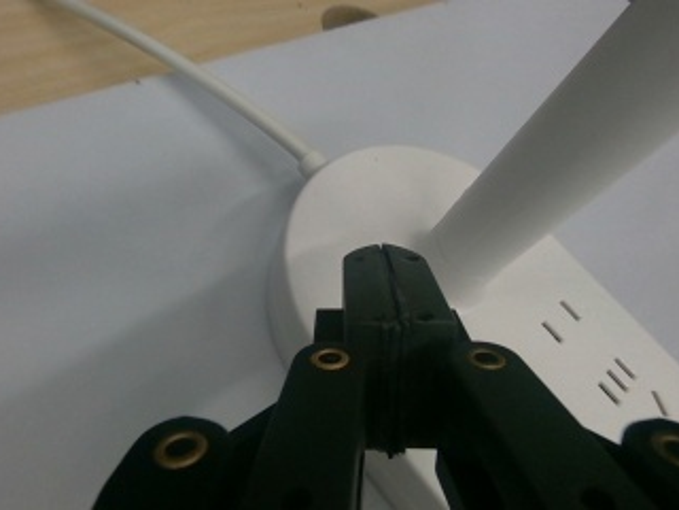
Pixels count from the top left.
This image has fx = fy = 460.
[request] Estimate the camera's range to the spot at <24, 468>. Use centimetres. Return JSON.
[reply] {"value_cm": 11}
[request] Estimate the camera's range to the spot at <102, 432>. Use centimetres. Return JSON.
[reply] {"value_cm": 12}
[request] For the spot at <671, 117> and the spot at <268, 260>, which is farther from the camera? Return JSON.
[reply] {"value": "spot at <268, 260>"}
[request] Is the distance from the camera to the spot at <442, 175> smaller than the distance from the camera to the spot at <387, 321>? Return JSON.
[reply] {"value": false}
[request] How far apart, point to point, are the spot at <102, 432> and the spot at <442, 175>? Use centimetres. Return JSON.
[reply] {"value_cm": 13}
